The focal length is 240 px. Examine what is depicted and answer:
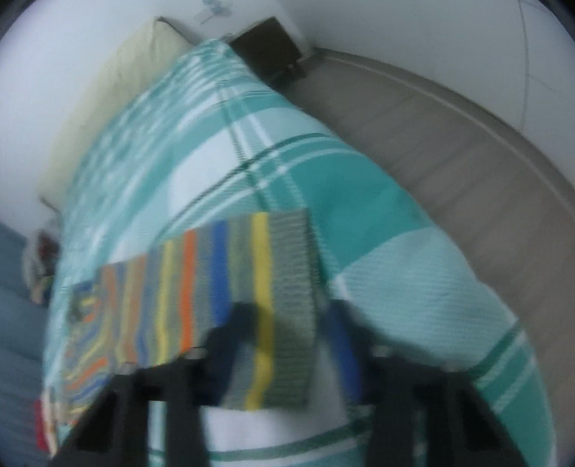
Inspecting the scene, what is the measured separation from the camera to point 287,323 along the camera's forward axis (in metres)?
0.099

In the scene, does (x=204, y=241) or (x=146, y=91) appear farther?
(x=146, y=91)

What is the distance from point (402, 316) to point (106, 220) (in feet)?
1.760

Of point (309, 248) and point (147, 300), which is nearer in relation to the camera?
point (309, 248)

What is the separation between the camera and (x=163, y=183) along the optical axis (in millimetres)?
232

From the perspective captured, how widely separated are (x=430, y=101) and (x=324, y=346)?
93.1 centimetres

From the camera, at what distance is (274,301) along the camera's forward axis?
107 millimetres

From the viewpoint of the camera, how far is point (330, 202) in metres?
0.117

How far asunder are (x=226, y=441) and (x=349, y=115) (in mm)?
969

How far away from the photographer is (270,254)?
0.118 meters

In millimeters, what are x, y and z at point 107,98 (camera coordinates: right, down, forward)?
(-1092, -853, 959)

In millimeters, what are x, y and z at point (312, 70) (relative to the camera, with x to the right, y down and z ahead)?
(148, -977, 1167)

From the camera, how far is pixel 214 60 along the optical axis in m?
0.681

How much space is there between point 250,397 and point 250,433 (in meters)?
0.020

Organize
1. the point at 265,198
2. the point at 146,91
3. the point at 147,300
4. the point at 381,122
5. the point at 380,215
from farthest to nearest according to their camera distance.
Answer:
the point at 146,91
the point at 381,122
the point at 147,300
the point at 265,198
the point at 380,215

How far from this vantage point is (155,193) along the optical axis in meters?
0.237

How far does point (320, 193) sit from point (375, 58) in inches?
43.94

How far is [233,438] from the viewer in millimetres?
84

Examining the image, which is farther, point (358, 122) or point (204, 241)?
point (358, 122)

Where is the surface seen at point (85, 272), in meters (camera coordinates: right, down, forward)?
(-0.426, 0.075, 0.360)

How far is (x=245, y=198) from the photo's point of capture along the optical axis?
0.473 ft

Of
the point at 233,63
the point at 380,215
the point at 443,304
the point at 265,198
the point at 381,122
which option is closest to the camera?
the point at 443,304

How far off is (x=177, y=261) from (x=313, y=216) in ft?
0.339
